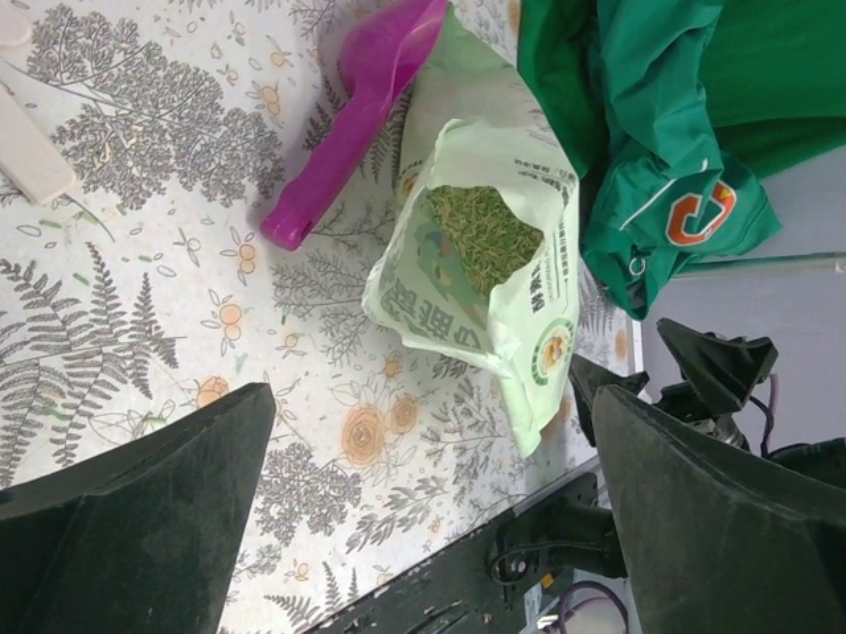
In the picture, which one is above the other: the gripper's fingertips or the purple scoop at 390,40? The purple scoop at 390,40 appears above the gripper's fingertips in the picture.
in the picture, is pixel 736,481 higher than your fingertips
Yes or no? No.
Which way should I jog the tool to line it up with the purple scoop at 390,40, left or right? Should be left.
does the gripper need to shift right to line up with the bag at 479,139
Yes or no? Yes.
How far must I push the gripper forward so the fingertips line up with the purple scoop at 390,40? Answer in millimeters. Approximately 274 millimeters.
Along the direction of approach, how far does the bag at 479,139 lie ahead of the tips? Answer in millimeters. Approximately 192 millimeters.
